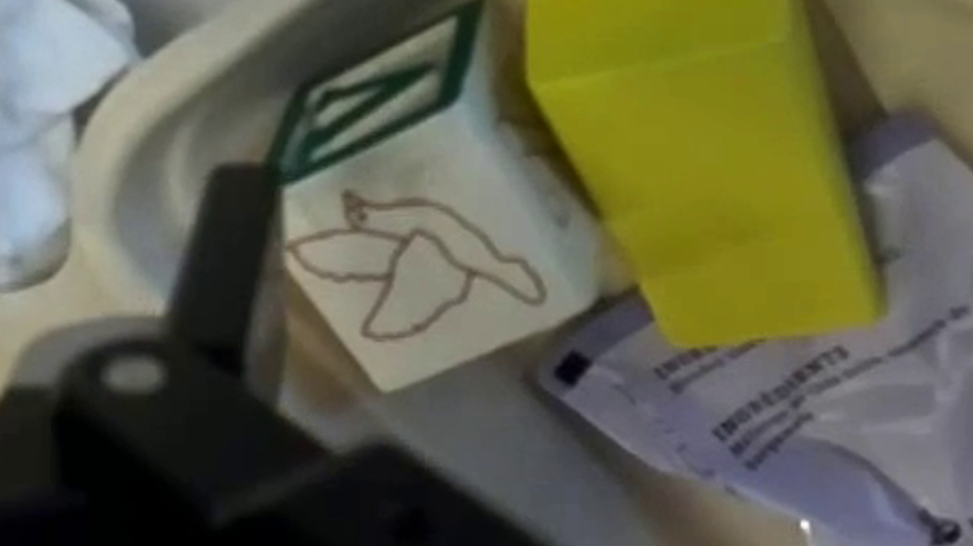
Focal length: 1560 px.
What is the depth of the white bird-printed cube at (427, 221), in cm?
18.2
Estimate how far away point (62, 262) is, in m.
0.194
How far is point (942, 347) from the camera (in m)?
0.203
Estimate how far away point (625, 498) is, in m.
0.222
